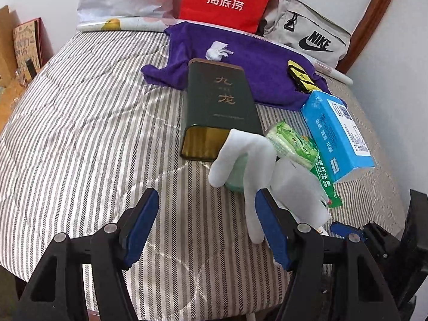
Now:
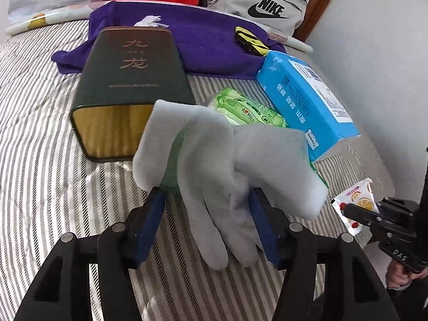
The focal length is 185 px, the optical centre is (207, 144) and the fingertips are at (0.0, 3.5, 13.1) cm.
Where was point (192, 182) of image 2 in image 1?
[251, 184]
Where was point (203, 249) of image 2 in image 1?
[251, 228]
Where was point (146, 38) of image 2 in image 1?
[229, 76]
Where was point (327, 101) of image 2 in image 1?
[351, 138]
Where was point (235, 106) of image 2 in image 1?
[288, 135]
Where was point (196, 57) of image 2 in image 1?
[256, 87]
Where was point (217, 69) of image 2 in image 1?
[272, 100]
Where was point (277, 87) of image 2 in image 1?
[315, 121]
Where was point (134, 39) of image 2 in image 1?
[221, 76]
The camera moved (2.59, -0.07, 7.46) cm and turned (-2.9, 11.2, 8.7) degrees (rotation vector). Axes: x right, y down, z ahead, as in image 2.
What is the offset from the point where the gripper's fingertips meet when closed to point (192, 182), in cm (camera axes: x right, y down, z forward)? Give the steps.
In image 1: (251, 184)
Lens distortion: too large to triangulate
Depth by eye ~ 11.2 cm
Right of the camera = (x - centre x) * depth / focal length = (192 - 207) * 11.2 / 185 = -0.9 cm
Down from the camera = (y - centre y) * depth / focal length = (182 - 144) * 11.2 / 185 = 2.3 cm
From the fingertips = (right, down, depth) - fingertips = (-0.9, 2.3, 11.2) - (0.0, 3.5, 13.1) = (-0.9, -1.2, -1.9) cm
Is that point where the fingertips would close? maybe
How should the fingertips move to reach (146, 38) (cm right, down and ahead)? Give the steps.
In image 1: (229, 76)
Lens distortion: too large to triangulate
Depth by eye ~ 13.8 cm
Right of the camera ~ -5.4 cm
Down from the camera ~ -9.3 cm
From the fingertips = (right, down, depth) - fingertips = (-5.4, -9.3, 13.8) - (0.0, 3.5, 13.1) = (-5.4, -12.8, 0.7) cm
Is that point where the fingertips would close? no
